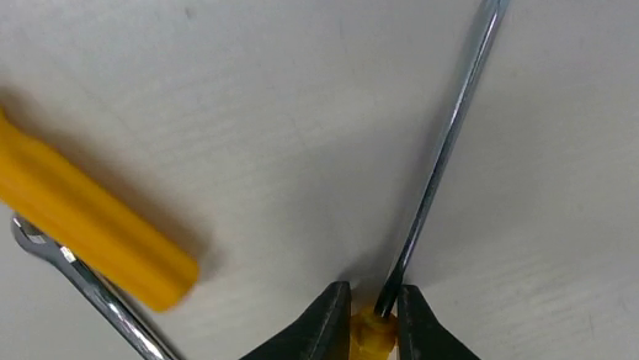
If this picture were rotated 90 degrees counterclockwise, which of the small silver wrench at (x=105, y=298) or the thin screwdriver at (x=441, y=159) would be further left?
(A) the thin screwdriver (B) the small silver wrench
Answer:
A
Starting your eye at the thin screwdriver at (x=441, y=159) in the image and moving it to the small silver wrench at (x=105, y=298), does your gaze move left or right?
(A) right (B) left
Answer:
B
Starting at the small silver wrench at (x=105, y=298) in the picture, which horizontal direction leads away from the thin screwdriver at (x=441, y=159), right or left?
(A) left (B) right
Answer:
A
